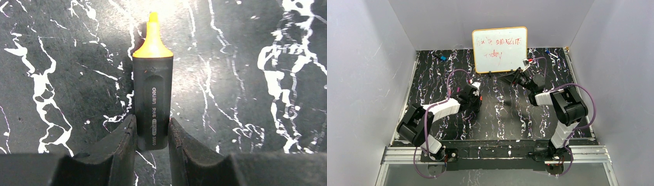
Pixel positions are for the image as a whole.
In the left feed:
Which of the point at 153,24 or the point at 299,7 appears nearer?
the point at 153,24

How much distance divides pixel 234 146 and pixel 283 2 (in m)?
0.13

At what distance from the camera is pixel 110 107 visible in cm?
15.0

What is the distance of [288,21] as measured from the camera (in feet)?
0.55

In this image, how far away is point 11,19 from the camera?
0.399 ft

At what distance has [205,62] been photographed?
6.26 inches

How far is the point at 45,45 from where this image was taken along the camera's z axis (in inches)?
5.11

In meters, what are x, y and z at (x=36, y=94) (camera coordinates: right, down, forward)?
(-0.095, 0.001, 0.136)

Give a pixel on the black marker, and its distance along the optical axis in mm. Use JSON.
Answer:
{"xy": [152, 96], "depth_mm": 129}

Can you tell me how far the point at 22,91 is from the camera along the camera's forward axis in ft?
0.44

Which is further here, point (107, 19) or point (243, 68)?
point (243, 68)

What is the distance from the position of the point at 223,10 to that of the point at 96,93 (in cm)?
11.9

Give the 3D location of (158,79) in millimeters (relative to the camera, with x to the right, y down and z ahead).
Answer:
(-3, -9, 125)

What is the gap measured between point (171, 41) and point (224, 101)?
72mm

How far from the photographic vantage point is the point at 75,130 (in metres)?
0.15

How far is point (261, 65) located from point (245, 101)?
0.116 ft

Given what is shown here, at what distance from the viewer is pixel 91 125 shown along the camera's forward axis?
0.15m

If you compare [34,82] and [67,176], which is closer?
[67,176]
